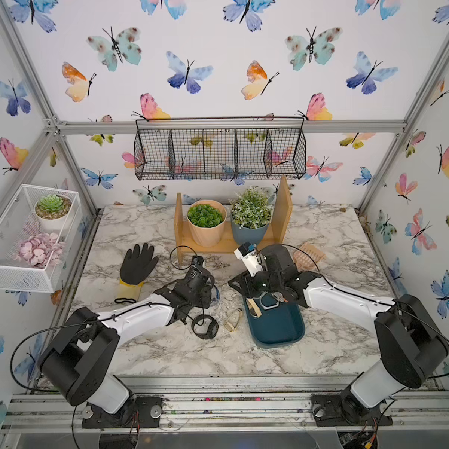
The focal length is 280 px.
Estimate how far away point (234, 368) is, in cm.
83.0
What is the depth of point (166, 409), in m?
0.76
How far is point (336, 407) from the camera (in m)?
0.75
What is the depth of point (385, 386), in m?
0.55
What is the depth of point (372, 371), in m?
0.57
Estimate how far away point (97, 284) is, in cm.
100.6
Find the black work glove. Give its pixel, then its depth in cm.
(137, 262), 103.6 cm
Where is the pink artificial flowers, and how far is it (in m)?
(42, 249), 0.639 m
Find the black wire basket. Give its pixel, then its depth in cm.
(277, 148), 99.6 cm
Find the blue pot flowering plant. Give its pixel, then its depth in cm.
(251, 210), 90.2 cm
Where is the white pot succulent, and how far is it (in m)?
(51, 211), 0.728 m
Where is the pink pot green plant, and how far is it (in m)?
(206, 219), 0.930 m
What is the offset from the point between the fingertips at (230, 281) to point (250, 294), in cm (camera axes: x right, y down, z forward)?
4.7, 1.9, -9.9
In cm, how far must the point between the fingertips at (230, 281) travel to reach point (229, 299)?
12.8
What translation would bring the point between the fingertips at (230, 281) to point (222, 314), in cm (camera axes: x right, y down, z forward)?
-2.4, 11.8, 6.2
